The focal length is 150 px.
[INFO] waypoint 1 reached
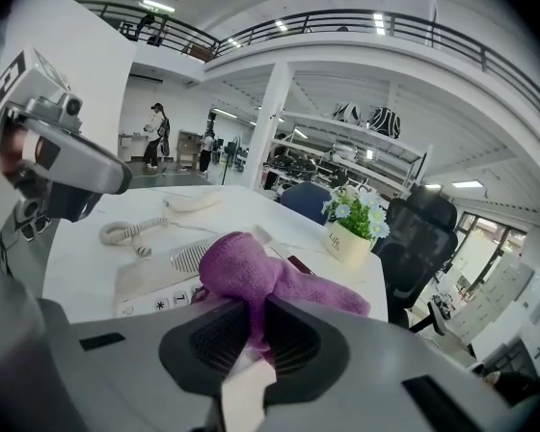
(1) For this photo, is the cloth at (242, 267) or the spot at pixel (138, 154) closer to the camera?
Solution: cloth at (242, 267)
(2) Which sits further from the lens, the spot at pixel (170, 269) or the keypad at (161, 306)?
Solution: spot at pixel (170, 269)
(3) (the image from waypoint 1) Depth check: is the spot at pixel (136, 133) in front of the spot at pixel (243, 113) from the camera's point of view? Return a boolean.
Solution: True
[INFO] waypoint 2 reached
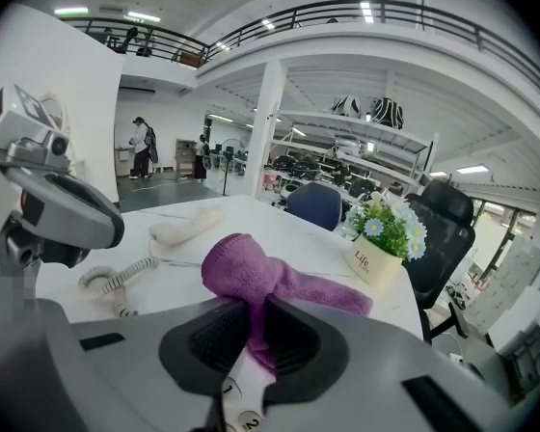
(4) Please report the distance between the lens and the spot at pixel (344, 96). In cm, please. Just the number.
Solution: 136.7
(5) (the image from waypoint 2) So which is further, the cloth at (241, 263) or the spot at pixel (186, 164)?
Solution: spot at pixel (186, 164)
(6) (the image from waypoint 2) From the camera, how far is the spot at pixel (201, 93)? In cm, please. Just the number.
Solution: 329.3
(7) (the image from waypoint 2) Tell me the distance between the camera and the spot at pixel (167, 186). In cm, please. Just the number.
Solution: 299.7
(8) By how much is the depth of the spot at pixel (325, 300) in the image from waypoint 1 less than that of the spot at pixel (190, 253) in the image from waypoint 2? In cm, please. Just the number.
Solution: 14.1
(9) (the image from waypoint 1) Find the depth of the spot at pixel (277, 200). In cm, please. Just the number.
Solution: 212.3
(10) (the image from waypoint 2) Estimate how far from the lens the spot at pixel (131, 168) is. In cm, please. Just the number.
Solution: 302.1
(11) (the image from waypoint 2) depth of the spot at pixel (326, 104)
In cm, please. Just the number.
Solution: 302.6
